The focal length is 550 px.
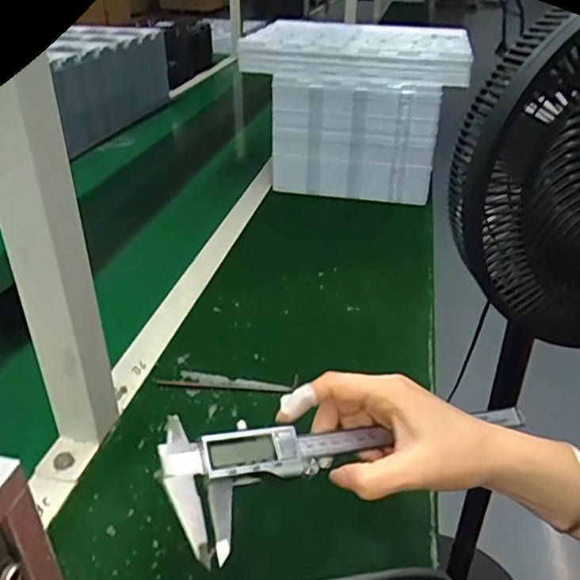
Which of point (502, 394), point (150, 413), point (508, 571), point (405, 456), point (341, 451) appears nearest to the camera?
point (405, 456)

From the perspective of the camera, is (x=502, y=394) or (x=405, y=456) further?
(x=502, y=394)

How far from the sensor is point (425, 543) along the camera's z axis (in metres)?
0.419

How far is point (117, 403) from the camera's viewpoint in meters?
0.536

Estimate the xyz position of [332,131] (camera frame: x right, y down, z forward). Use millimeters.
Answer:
(71, -265, 923)

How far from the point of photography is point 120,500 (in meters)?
0.449

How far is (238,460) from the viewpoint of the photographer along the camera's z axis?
321 mm

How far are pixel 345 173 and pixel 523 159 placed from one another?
1.707ft

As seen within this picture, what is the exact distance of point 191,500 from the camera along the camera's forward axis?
0.994ft

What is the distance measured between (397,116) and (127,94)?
792mm

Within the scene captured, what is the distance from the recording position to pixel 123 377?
0.573 metres

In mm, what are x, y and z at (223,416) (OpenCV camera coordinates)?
(-64, 121, 527)

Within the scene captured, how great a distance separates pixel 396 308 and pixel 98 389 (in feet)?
1.248

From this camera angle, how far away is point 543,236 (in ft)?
1.695

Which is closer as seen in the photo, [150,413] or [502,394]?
[150,413]

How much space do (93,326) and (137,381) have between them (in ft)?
0.415

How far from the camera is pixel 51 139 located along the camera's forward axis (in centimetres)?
37.3

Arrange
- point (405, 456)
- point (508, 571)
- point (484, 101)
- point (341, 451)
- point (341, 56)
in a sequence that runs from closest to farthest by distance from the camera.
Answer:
point (405, 456), point (341, 451), point (484, 101), point (341, 56), point (508, 571)

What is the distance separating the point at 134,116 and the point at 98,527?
1233mm

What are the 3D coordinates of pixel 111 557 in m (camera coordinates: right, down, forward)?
(-0.133, 0.199, 0.410)

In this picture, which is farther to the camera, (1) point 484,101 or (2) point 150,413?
(2) point 150,413

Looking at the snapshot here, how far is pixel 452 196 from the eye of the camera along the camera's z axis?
1.606ft

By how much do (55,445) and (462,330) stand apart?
45.4cm
